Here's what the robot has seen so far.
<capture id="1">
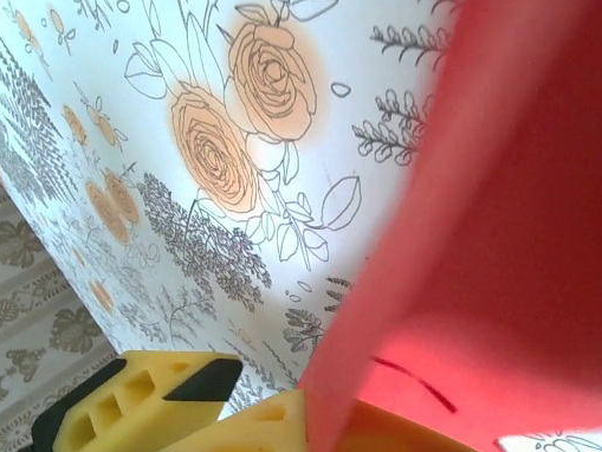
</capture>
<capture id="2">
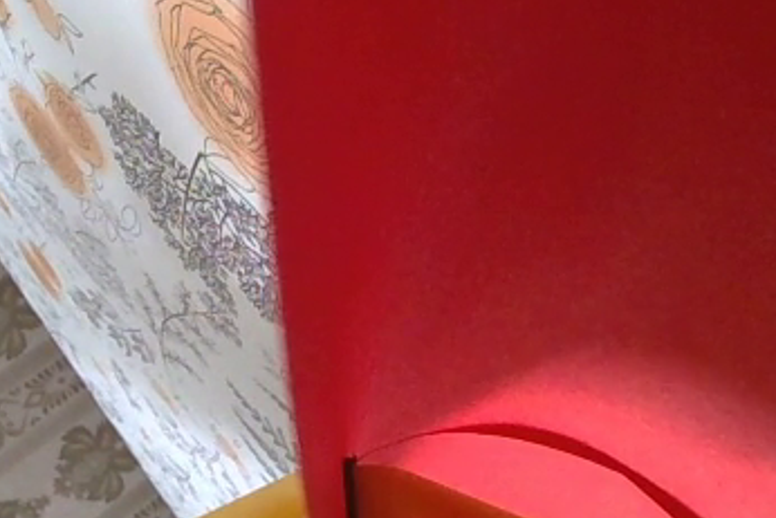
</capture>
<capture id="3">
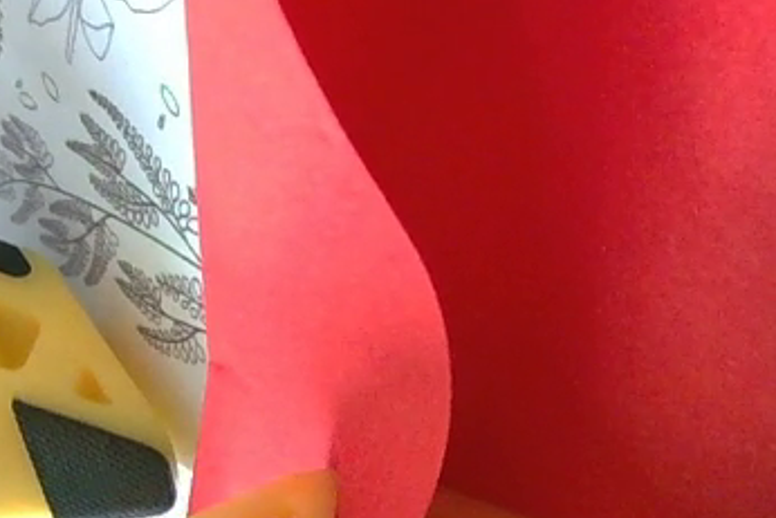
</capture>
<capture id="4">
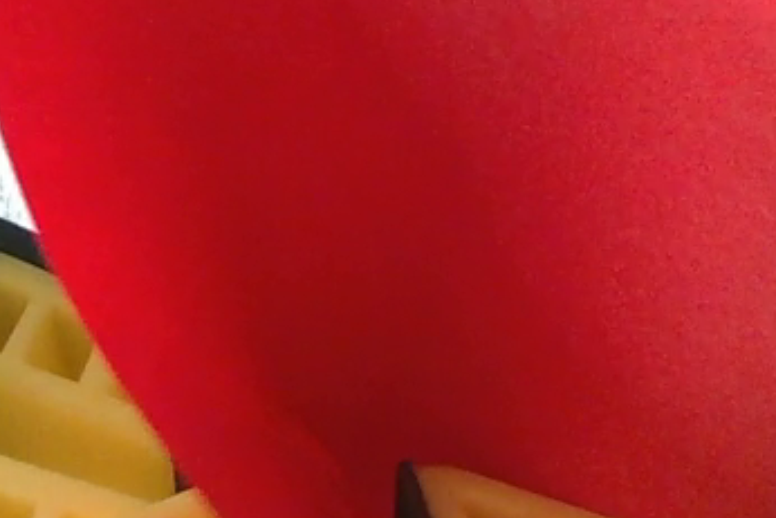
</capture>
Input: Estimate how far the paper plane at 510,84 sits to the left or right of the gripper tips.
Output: Right 1.3 cm
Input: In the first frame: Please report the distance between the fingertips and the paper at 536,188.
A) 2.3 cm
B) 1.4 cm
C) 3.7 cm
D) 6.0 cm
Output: D
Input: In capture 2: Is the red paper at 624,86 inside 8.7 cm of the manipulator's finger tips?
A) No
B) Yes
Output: B
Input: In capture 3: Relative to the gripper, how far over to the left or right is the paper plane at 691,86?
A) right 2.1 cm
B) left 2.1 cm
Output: A
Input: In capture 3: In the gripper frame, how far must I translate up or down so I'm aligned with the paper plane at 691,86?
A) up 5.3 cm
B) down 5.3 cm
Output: A
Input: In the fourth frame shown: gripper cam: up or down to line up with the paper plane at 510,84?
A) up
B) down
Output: A
